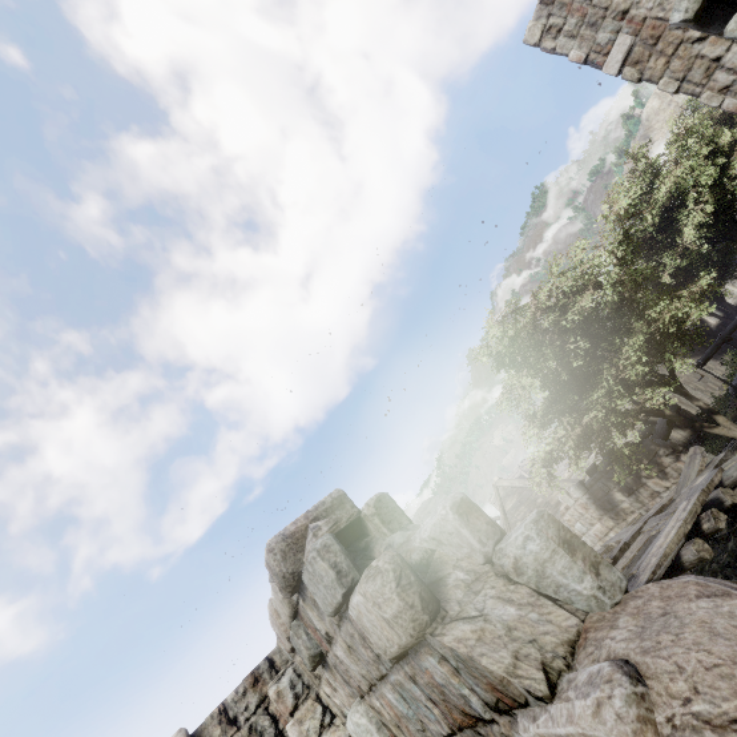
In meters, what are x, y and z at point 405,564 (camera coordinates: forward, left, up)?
(2.25, -0.20, -1.03)

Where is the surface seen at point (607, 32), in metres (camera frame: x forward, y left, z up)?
(8.79, -5.11, 7.18)

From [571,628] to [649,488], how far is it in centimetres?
1217

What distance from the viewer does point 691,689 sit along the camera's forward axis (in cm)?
126

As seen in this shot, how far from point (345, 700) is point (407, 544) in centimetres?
242

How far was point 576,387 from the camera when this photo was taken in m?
11.9

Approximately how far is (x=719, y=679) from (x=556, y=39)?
12.3m

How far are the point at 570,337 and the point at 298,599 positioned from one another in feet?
32.5

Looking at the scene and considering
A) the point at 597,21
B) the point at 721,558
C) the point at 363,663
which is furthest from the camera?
the point at 721,558

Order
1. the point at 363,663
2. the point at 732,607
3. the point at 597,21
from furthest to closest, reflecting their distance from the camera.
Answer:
the point at 597,21 > the point at 363,663 > the point at 732,607

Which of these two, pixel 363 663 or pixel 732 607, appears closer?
pixel 732 607

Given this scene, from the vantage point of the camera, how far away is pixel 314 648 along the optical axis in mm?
3871

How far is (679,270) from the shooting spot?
68.6 ft

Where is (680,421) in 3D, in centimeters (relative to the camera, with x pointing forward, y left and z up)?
(1130, -851, -142)

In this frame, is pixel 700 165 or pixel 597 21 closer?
pixel 597 21

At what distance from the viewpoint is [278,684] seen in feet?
15.7

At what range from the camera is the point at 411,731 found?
2.90 metres

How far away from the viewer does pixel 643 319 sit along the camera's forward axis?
10.8 metres

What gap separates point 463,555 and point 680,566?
5.32 metres

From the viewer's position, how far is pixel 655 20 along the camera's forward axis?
8165mm

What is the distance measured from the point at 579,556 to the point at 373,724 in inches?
106

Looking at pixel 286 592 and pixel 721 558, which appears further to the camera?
pixel 721 558

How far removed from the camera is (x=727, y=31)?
3.65 meters
